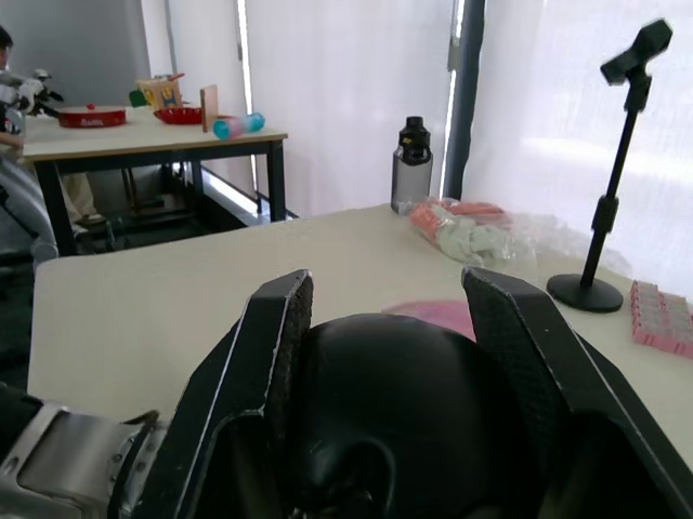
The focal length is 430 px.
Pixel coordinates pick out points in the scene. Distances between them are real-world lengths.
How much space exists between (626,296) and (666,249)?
8.16 inches

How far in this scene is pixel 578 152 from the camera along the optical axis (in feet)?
2.840

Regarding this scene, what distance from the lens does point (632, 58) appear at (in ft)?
1.735

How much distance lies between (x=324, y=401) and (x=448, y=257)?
72.3 centimetres

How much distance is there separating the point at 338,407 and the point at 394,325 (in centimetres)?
2.3

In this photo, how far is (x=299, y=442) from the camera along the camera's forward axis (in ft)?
0.210

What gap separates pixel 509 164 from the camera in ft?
3.316

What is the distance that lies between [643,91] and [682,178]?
0.283 m

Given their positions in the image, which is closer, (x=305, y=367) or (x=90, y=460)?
(x=305, y=367)

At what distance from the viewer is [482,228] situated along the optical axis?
0.739 metres

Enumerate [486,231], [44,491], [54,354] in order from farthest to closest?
1. [486,231]
2. [54,354]
3. [44,491]

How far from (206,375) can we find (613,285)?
2.493ft

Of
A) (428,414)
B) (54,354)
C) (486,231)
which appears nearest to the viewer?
(428,414)

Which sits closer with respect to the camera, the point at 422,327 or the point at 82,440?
the point at 422,327

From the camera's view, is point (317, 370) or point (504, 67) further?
point (504, 67)

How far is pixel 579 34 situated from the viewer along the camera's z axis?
0.818 meters

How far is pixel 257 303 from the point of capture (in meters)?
0.075

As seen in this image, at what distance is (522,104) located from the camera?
95.3 cm

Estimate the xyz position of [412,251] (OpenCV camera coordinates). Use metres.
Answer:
(0.122, -0.010, 0.789)

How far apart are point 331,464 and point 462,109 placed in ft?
3.734

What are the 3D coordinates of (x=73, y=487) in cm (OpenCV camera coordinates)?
(-16.3, 13.8, 25.0)

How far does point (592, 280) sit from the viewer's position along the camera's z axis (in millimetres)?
632

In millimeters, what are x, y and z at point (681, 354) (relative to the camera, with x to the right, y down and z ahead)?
(419, 122, 520)
